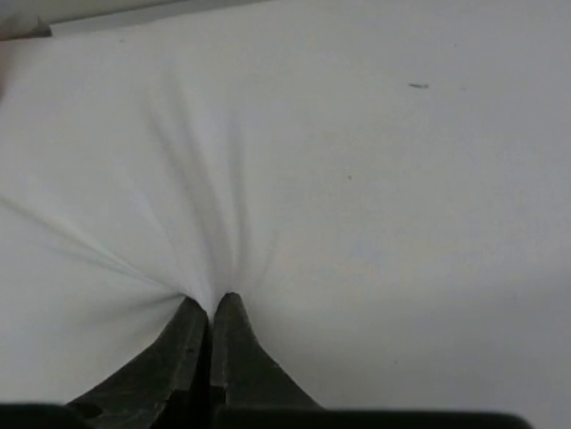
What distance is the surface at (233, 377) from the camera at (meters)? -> 0.088 m.
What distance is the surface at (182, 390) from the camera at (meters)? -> 0.083 m.
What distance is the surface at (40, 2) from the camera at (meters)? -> 0.423 m.
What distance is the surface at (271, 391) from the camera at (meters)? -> 0.082 m.
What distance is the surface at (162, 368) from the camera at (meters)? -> 0.091 m.
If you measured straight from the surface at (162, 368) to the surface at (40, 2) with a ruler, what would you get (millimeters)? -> 417 mm.
